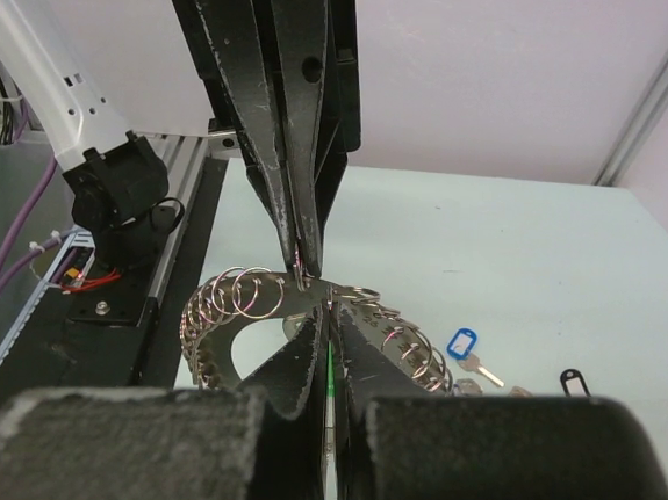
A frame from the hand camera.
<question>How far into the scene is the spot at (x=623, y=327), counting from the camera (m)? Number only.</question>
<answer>0.545</answer>
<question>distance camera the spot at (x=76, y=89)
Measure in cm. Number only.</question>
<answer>40.9</answer>
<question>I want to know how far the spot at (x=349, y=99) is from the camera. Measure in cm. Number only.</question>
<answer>20.9</answer>
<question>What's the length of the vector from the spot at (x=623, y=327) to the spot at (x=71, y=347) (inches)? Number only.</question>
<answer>24.3</answer>
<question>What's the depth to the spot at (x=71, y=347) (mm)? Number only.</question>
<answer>436</answer>
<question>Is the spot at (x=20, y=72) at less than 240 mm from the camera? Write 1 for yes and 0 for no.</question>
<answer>0</answer>
